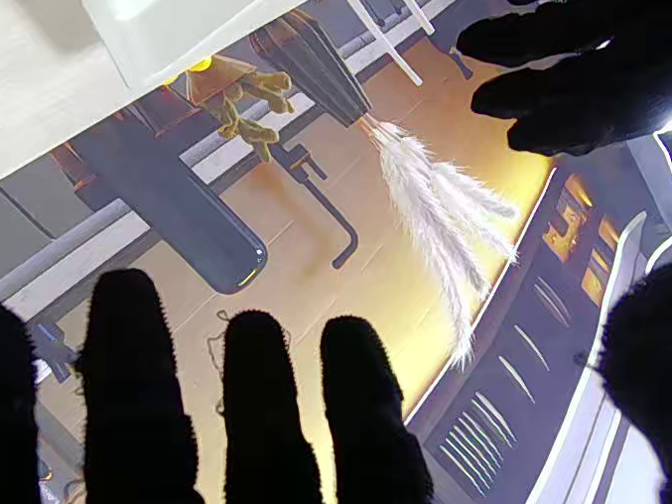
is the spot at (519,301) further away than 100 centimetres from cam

No.

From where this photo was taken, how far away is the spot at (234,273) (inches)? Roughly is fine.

About 23 inches.

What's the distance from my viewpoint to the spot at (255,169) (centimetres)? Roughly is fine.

About 64 centimetres.

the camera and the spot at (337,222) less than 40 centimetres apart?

No.

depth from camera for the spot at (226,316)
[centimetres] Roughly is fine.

About 55 centimetres.

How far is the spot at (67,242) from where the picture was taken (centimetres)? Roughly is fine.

About 49 centimetres.

